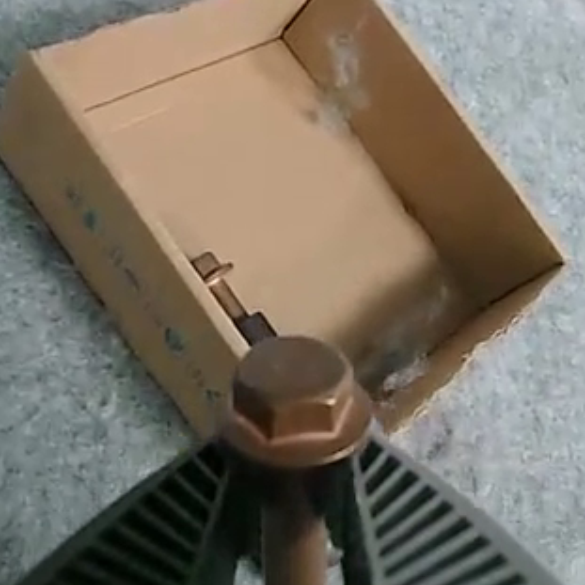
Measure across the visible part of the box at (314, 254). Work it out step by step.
Actual size ≈ 15.8 cm
Opposite edges: (141, 17), (423, 403)
Apparent size = √((423 − 141)² + (403 − 17)²) = 478 px
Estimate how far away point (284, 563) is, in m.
0.127
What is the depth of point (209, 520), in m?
0.105
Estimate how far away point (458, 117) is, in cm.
34.1
